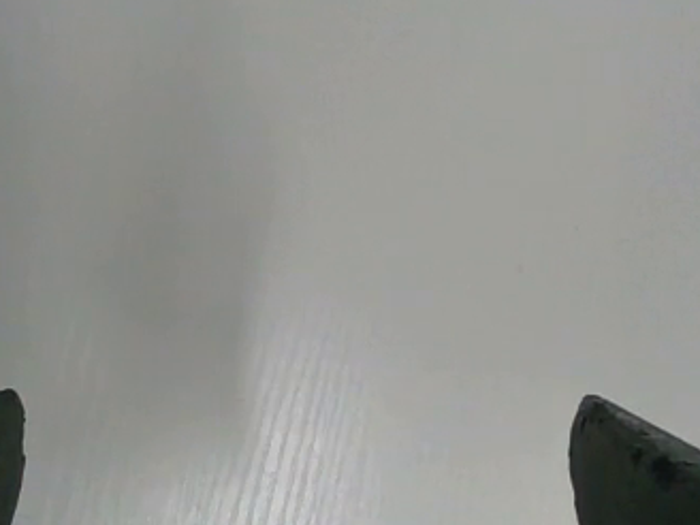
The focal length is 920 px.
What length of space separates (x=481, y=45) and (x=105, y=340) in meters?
0.164

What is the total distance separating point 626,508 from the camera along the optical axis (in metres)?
0.122

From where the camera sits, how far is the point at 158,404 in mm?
290

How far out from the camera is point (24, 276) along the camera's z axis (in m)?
0.282

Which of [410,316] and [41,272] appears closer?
[41,272]

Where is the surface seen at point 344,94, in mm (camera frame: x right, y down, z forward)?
(-2, -56, 314)

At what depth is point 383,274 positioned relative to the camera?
1.026 feet

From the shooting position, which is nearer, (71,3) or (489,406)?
(71,3)

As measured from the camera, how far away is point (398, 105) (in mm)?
318

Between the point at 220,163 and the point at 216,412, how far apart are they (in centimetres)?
8.1

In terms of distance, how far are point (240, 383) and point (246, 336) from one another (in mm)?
15

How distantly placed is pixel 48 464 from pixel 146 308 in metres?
0.057

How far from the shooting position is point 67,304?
0.285 metres

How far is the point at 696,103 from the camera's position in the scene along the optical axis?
1.148 ft

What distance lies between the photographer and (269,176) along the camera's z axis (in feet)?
1.000

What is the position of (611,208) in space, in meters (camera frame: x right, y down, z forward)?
(0.094, -0.019, 0.337)

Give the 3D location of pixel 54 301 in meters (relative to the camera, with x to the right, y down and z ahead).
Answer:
(-0.093, 0.012, 0.284)

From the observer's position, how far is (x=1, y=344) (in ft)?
0.915

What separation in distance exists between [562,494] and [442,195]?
4.46 inches

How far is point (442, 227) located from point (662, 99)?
9.9 centimetres

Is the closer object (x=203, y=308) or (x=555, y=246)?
(x=203, y=308)
